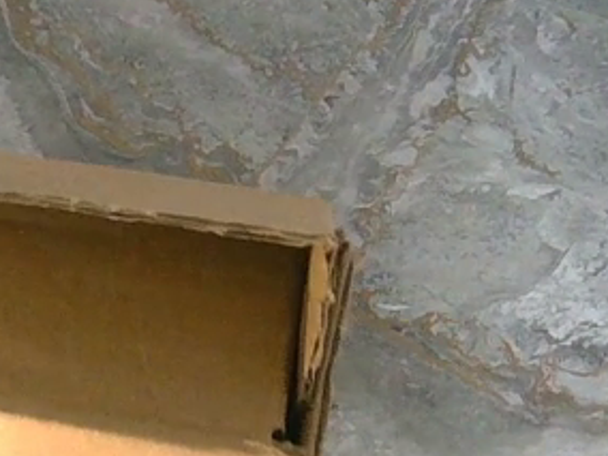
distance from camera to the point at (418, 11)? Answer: From the lens, the point at (418, 11) is about 11.5 in away.
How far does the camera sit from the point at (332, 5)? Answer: In this image, the depth of the point at (332, 5) is roughly 11.5 in.
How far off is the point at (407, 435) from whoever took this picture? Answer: From the lens, the point at (407, 435) is about 11.0 in away.
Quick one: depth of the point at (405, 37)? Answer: From the lens, the point at (405, 37) is about 11.5 in away.
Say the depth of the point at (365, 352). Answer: The camera sees the point at (365, 352) at a depth of 11.1 in.
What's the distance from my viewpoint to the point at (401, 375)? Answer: From the viewpoint of this photo, the point at (401, 375) is 11.1 in away.
